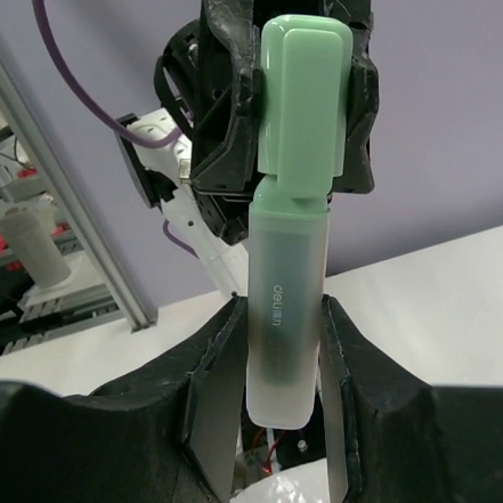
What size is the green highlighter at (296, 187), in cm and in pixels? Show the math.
Physical span ≈ 13.0 cm
Edges: (281, 428), (308, 16)
Span in pixels = √((308 - 281)² + (428 - 16)²) = 413 px
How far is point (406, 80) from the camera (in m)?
0.711
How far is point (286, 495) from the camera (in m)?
0.497
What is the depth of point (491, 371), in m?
0.574
